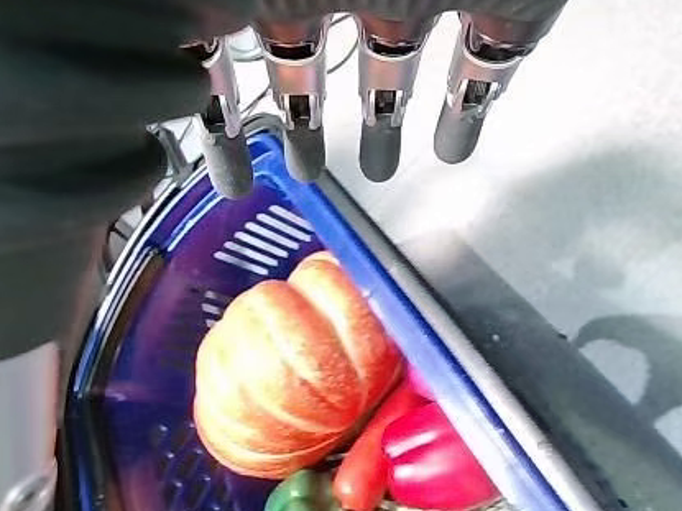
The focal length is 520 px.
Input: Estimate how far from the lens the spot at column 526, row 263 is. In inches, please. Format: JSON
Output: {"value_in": 25.9}
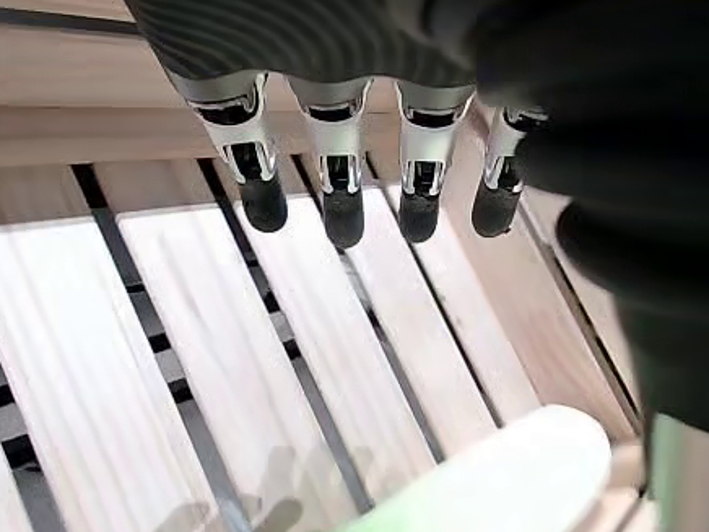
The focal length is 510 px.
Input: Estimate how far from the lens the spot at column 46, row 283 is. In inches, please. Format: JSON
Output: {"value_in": 11.3}
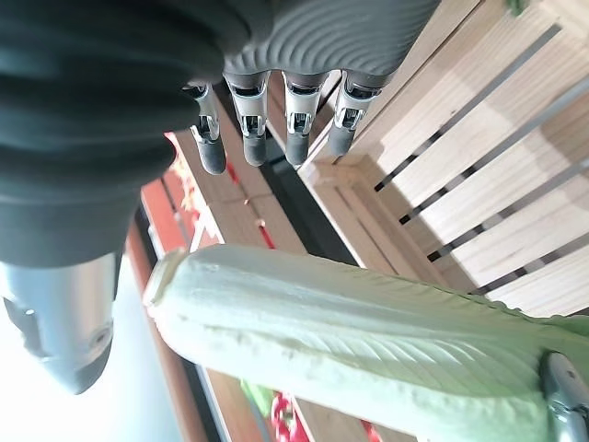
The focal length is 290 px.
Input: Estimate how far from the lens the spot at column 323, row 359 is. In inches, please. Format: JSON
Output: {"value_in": 3.9}
